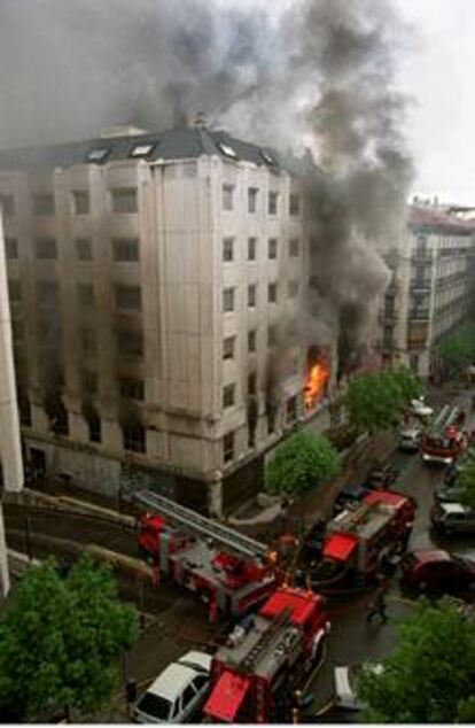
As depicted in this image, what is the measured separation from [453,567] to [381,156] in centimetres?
2320

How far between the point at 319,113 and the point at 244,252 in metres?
12.0

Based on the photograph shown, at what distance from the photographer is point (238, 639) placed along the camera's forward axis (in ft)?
53.7

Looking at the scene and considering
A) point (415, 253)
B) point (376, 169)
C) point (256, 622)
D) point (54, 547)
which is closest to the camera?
point (256, 622)

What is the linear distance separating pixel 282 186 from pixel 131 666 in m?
22.0

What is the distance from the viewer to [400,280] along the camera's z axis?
5009cm

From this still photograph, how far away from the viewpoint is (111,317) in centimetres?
2911

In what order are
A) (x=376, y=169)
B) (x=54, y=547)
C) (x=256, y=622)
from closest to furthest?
1. (x=256, y=622)
2. (x=54, y=547)
3. (x=376, y=169)

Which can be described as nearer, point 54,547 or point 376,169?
point 54,547

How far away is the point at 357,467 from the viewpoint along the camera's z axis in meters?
34.4

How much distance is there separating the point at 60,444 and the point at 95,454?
2.55 metres

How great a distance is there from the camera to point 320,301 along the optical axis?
117ft

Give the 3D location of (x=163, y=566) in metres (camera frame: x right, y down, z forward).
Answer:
(-2.51, 6.87, 21.78)

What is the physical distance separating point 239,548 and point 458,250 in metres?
45.6

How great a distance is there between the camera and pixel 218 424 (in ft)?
89.2

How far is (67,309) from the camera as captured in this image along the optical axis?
30734mm

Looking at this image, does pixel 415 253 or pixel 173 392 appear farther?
pixel 415 253

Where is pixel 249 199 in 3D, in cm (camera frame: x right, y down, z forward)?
(53, -730, 2847)

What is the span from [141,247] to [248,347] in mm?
6645

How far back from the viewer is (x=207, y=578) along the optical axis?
66.1ft

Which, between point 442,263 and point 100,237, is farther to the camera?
point 442,263

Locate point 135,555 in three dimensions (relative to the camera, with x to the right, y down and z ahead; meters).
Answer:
(-3.91, 7.36, 24.75)

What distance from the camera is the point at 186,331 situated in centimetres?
2692
